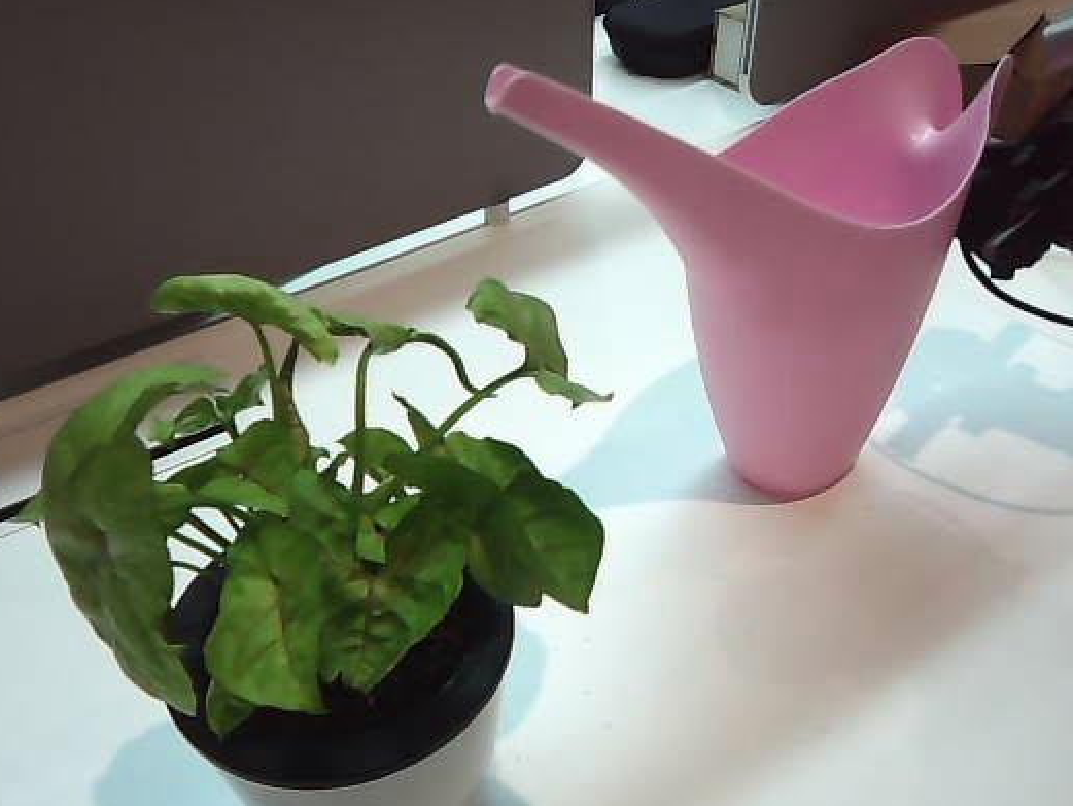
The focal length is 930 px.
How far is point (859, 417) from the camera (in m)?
0.506
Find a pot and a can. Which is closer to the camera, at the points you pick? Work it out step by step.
Pot: pixel (351, 784), depth: about 30.8 cm
Can: pixel (814, 299), depth: about 42.6 cm
Compare the depths: 30.8 < 42.6
Closer to the camera: pot
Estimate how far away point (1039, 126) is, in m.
0.467
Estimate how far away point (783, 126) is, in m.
0.499
